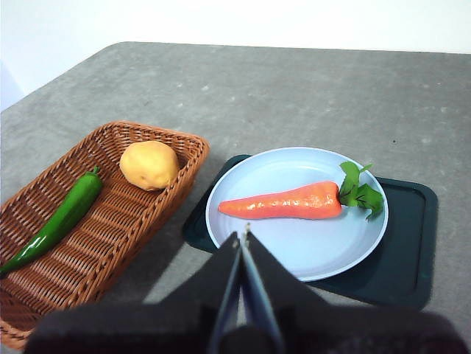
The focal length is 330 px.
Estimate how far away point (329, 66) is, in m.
0.671
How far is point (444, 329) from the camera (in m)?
0.053
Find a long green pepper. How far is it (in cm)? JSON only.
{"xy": [59, 222], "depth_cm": 39.8}
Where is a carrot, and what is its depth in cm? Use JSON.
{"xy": [287, 201], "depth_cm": 37.0}
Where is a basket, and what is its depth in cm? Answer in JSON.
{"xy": [89, 251], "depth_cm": 38.9}
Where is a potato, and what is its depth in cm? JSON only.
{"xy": [149, 164], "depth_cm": 40.0}
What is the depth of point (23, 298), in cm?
35.5
